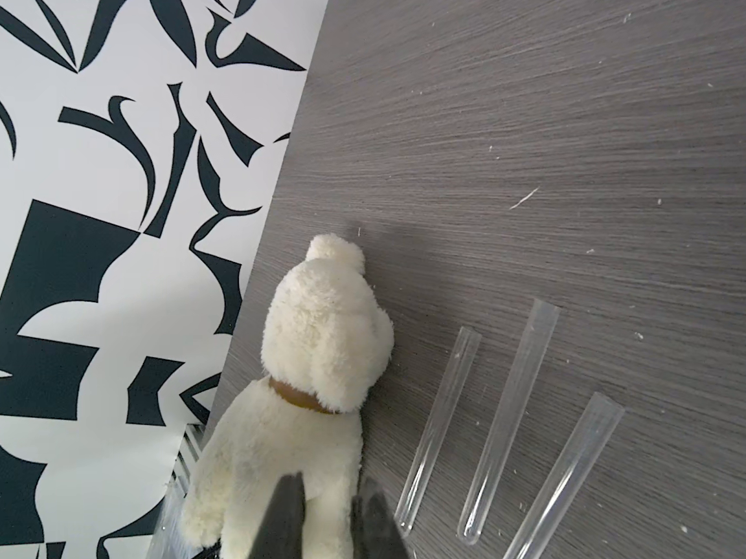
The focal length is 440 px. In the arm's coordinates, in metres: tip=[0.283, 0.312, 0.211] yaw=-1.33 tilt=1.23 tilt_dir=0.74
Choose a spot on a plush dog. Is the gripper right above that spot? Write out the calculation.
Plush dog: pixel (322, 350)
Where the gripper would land: (700, 506)
Gap right in the image ≈ -0.167 m
Gap up in the image ≈ 0.090 m
Image right, in the arm's axes = (cos(yaw), sin(yaw)) = (cos(-1.33), sin(-1.33)) = (0.238, -0.971)
Image up, in the arm's axes = (-sin(yaw), cos(yaw)) = (0.971, 0.238)
Move = gap right * image right + gap up * image up = -0.167 * (0.238, -0.971) + 0.090 * (0.971, 0.238) = (0.048, 0.184) m
Goal = tip + move = (0.283, 0.312) + (0.048, 0.184) = (0.331, 0.496) m
Distance to move = sqrt(0.048^2 + 0.184^2) = 0.190 m
Lined up (within 0.02 m)? 0.190 >= 0.02, so no
